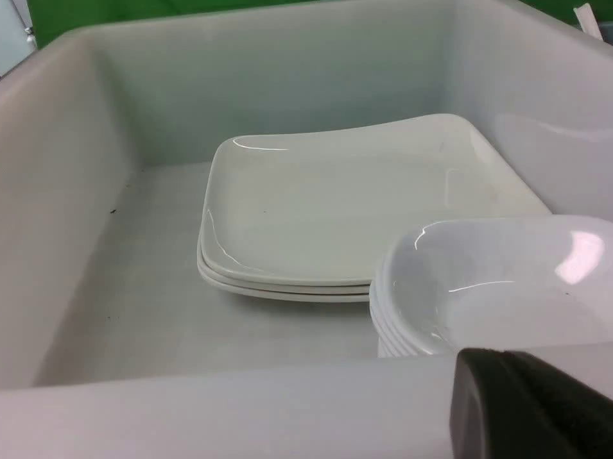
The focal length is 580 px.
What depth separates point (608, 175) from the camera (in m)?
0.333

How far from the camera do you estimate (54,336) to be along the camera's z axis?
370 millimetres

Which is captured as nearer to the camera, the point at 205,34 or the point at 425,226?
the point at 425,226

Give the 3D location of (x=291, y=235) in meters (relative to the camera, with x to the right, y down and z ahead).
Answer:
(-0.010, 0.004, 0.406)

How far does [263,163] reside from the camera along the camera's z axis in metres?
0.505

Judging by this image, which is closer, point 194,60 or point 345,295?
point 345,295

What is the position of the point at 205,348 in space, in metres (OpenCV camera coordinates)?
(-0.061, 0.072, 0.349)

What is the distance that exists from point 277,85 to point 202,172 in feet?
0.373

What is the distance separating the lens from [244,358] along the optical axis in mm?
339

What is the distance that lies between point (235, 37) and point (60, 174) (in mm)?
218

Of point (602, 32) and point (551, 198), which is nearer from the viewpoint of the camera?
point (551, 198)

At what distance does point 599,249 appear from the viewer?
27.8 centimetres

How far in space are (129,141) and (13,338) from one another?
0.294 m

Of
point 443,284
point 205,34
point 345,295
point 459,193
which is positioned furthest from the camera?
point 205,34

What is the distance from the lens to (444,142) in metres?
0.508

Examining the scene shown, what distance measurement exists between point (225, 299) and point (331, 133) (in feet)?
0.697

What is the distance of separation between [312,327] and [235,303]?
0.060 meters

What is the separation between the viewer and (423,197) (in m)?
0.445

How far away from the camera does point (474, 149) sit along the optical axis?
490mm

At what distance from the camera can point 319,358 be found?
33.5cm

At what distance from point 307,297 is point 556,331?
5.93 inches

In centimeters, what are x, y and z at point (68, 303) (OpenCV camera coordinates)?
(-16.7, 5.2, 39.9)

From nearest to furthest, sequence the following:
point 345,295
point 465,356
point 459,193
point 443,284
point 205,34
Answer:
1. point 465,356
2. point 443,284
3. point 345,295
4. point 459,193
5. point 205,34
